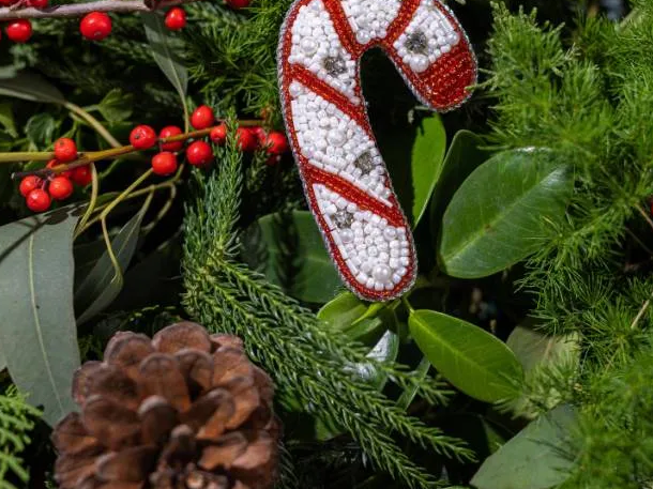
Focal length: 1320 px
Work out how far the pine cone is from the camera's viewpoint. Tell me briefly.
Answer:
Maybe 38.1 cm.
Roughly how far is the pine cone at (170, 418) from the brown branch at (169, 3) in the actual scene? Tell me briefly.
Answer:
Roughly 14.3 cm in a straight line.
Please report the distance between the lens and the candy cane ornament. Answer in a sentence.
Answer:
It's 44.0 cm away.
